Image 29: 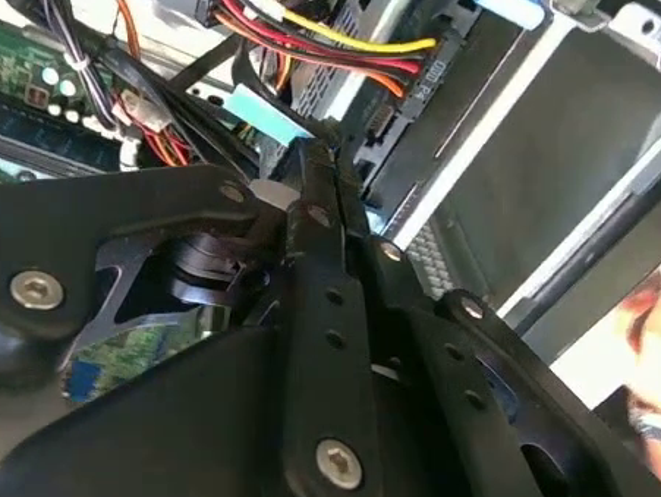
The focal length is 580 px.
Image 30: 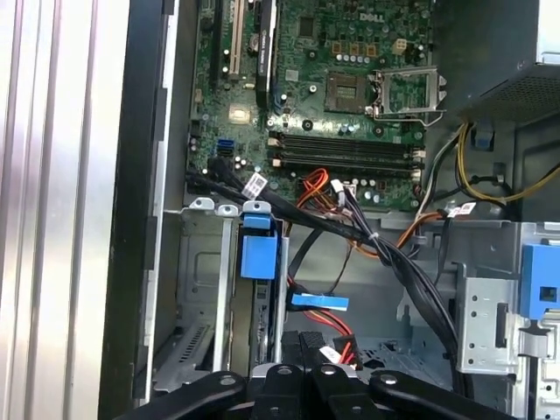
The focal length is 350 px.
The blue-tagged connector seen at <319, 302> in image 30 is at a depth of 208 mm.
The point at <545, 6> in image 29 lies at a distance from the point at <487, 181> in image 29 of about 127 mm.
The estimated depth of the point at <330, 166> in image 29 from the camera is 148 mm.
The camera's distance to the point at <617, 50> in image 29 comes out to 204 mm.
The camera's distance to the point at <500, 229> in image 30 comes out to 239 mm.
